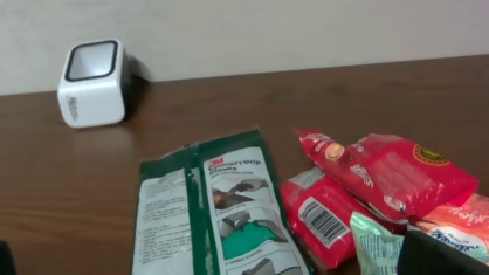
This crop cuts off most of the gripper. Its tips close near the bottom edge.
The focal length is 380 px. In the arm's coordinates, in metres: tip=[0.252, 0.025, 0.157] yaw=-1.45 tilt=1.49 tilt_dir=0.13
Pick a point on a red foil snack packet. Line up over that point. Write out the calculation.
Red foil snack packet: pixel (318, 204)
Spot straight below the gripper: below the image
Offset right in the image ≈ 0.071 m
Offset up in the image ≈ 0.164 m
Image right, in the arm's axes = (cos(yaw), sin(yaw)) = (cos(-1.45), sin(-1.45)) = (0.121, -0.993)
Image up, in the arm's axes = (-sin(yaw), cos(yaw)) = (0.993, 0.121)
Move = offset right × image right + offset up × image up = 0.071 × (0.121, -0.993) + 0.164 × (0.993, 0.121) = (0.171, -0.051) m
Target = tip + move = (0.252, 0.025) + (0.171, -0.051) = (0.423, -0.026) m
Length of the move = √(0.171² + (-0.051)²) = 0.178 m
Lined up before the move (within 0.02 m)? 0.178 ≥ 0.02, so no
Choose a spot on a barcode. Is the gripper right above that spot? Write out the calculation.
Barcode: pixel (326, 227)
Spot straight below the gripper: below the image
Offset right in the image ≈ 0.072 m
Offset up in the image ≈ 0.142 m
Image right, in the arm's axes = (cos(yaw), sin(yaw)) = (cos(-1.45), sin(-1.45)) = (0.121, -0.993)
Image up, in the arm's axes = (-sin(yaw), cos(yaw)) = (0.993, 0.121)
Move = offset right × image right + offset up × image up = 0.072 × (0.121, -0.993) + 0.142 × (0.993, 0.121) = (0.150, -0.054) m
Target = tip + move = (0.252, 0.025) + (0.150, -0.054) = (0.402, -0.029) m
Length of the move = √(0.150² + (-0.054)²) = 0.159 m
Lined up (within 0.02 m)? 0.159 ≥ 0.02, so no
